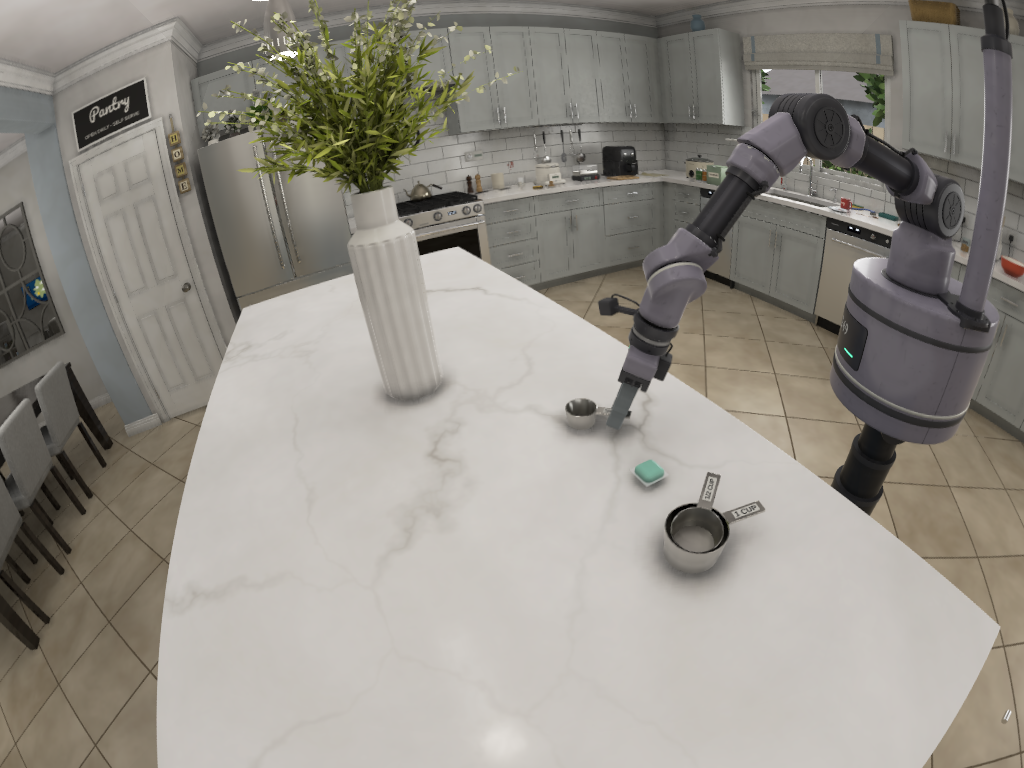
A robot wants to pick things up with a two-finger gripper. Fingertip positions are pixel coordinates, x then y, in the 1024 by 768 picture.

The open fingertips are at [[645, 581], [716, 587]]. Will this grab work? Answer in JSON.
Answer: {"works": false, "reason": "misses"}

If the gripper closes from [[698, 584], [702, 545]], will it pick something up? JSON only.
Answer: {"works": true}

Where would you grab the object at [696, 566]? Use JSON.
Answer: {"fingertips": [[655, 554], [720, 570]]}

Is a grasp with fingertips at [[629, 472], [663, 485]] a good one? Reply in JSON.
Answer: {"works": true}

